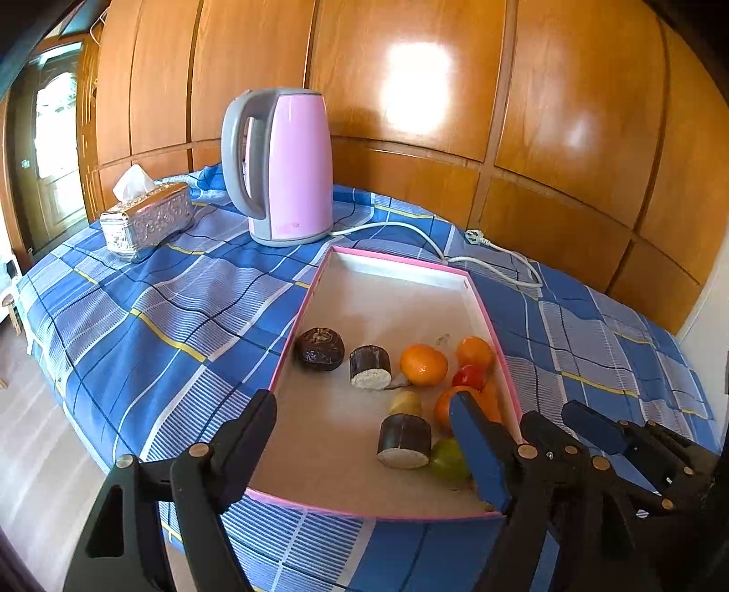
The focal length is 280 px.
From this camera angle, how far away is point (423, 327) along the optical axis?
0.295m

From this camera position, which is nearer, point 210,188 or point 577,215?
point 577,215

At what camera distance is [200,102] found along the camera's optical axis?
0.483 metres

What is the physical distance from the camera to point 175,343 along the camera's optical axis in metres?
0.231

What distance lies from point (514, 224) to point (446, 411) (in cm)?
46.0

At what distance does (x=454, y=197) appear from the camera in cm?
49.8

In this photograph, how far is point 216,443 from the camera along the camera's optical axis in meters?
0.073

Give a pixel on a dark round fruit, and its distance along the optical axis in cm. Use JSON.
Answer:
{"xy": [320, 348], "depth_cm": 22.0}

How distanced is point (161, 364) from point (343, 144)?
0.513 metres

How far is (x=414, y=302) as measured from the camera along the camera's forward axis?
329mm

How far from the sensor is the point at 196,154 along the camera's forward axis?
1.916ft

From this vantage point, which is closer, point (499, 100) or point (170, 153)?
point (499, 100)

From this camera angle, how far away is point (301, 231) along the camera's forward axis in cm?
39.9

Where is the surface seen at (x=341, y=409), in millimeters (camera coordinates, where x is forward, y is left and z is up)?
(207, 16, -70)

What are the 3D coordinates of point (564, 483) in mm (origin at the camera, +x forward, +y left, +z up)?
(70, -76, -62)

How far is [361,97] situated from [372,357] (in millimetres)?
505

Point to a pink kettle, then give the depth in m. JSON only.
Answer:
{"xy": [283, 164], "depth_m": 0.328}

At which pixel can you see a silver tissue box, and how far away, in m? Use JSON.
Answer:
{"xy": [146, 218], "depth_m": 0.350}

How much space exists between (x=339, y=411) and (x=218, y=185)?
68.0cm

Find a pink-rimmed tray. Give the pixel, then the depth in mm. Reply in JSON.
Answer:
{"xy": [401, 264], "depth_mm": 354}
